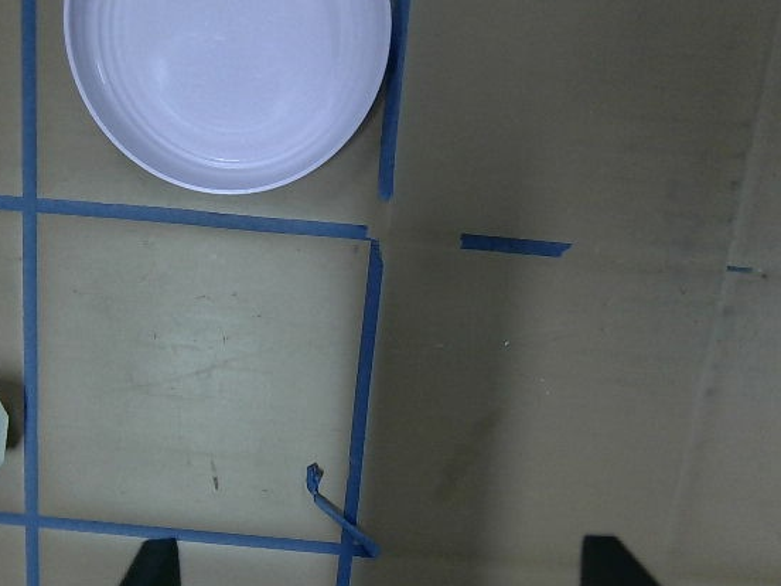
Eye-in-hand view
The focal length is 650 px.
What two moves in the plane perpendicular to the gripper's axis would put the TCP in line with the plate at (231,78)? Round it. left by 8 cm / up by 18 cm
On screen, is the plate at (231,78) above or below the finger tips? above
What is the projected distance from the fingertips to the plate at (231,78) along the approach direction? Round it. 28 cm
